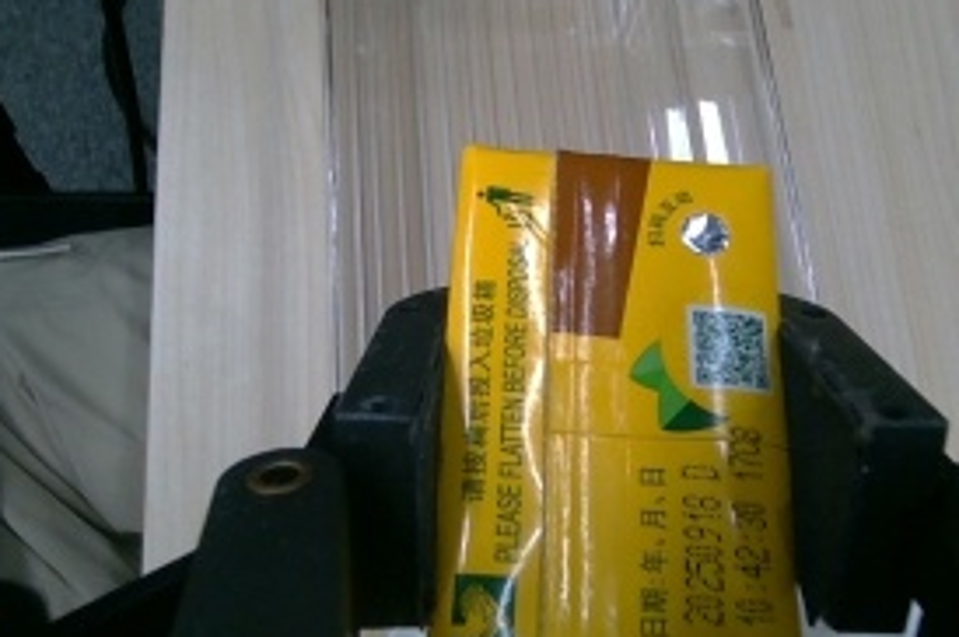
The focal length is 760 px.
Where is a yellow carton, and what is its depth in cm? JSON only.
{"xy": [617, 593], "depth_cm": 7.3}
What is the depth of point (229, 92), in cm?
32.3
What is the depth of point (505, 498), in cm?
7.6
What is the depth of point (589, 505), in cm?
7.5
